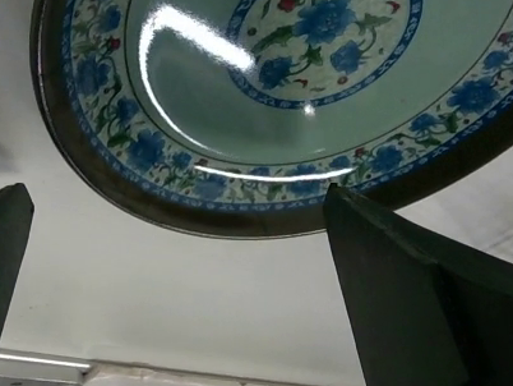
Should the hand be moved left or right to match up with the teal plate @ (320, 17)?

right

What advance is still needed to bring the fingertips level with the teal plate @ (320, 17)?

roughly 2.3cm

